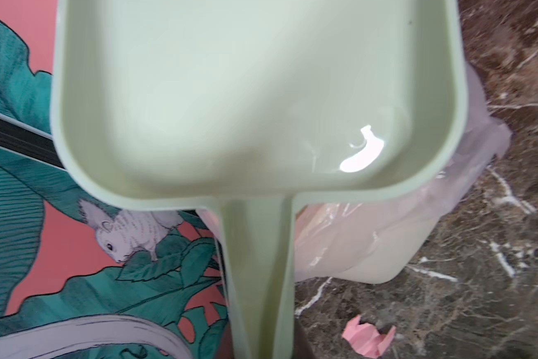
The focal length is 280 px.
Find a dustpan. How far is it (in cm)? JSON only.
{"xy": [259, 82], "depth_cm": 10.0}
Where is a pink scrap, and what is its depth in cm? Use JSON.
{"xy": [369, 343], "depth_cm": 38.0}
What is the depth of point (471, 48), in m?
0.435
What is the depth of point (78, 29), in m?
0.089
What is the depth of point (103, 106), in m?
0.095
